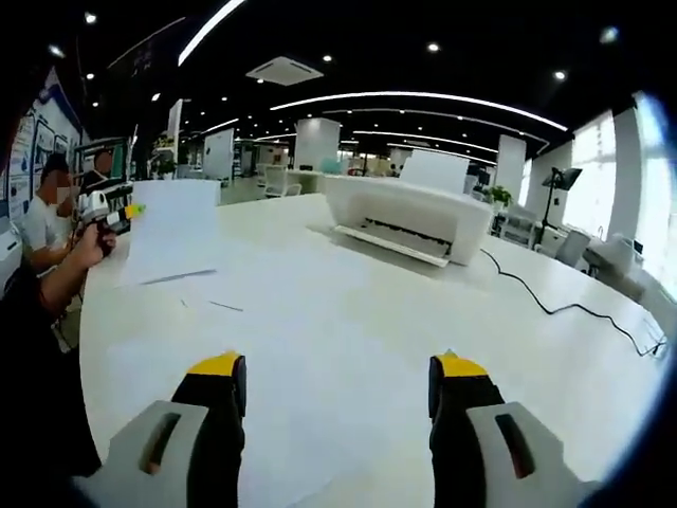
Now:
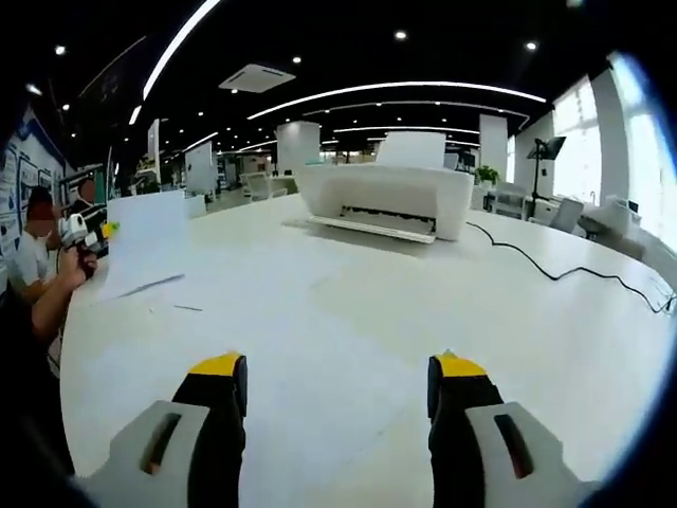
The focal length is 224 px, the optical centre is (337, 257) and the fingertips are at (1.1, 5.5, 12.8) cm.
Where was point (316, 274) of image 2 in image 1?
[337, 284]
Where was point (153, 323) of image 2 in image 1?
[184, 317]
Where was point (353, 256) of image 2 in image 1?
[373, 270]
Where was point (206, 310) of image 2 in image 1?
[244, 310]
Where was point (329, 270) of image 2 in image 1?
[350, 281]
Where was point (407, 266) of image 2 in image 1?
[421, 285]
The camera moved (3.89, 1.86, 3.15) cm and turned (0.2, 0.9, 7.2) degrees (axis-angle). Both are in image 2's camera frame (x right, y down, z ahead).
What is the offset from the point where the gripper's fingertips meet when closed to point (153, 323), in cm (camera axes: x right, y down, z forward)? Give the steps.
In image 1: (184, 317)
Lens distortion: too large to triangulate
Depth by eye ≈ 18.7 cm
Right of the camera ≈ -21.5 cm
Down from the camera ≈ 7.7 cm
From the fingertips = (right, down, depth) - fingertips = (-21.5, 7.7, 18.7) - (1.1, 5.5, 12.8) = (-22.6, 2.2, 5.9) cm
Between the fingers? no
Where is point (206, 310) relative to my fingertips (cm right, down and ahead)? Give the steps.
In image 1: (244, 310)
Lens distortion: too large to triangulate
Depth by eye ≈ 22.2 cm
Right of the camera ≈ -15.2 cm
Down from the camera ≈ 6.1 cm
From the fingertips = (right, down, depth) - fingertips = (-15.2, 6.1, 22.2) - (1.1, 5.5, 12.8) = (-16.3, 0.6, 9.4) cm
Between the fingers? no
